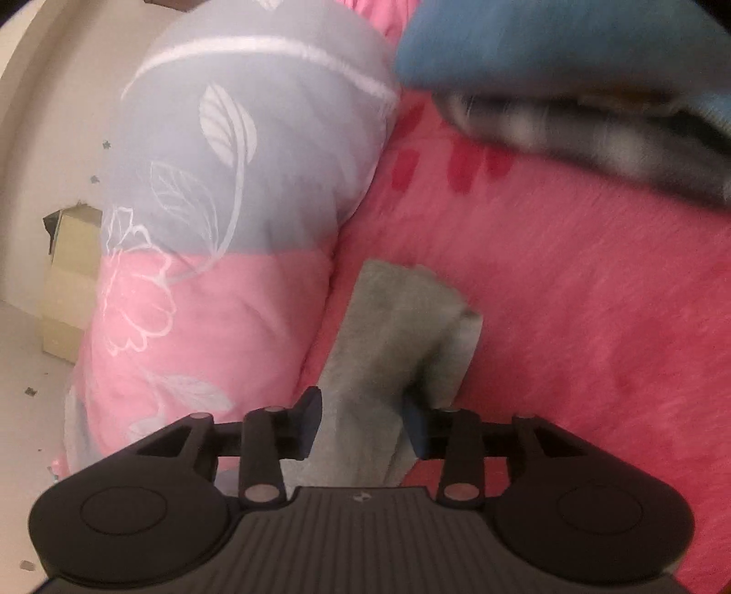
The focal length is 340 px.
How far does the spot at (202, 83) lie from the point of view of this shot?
16.1 centimetres

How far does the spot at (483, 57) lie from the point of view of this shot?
9.1 centimetres

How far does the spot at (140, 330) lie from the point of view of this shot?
18.9 centimetres

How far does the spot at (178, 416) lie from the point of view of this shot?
20.9 centimetres

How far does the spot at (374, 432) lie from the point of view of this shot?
14.1 centimetres

